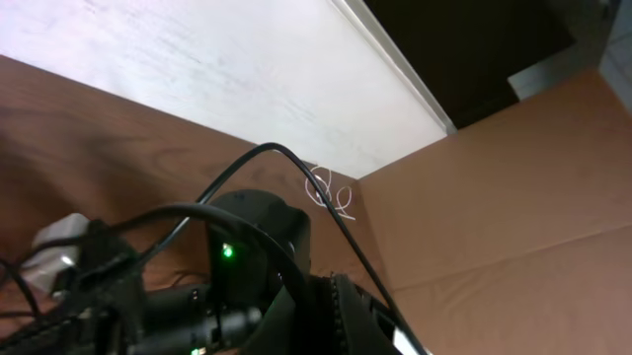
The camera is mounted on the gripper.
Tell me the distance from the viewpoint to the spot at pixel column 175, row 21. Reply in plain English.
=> The spot at pixel column 175, row 21 has a depth from the camera of 429 millimetres.
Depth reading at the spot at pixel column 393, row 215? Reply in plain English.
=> The camera is separated from the spot at pixel column 393, row 215 by 1101 millimetres.
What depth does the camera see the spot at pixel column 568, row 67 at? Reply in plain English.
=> The spot at pixel column 568, row 67 is at a depth of 880 millimetres.
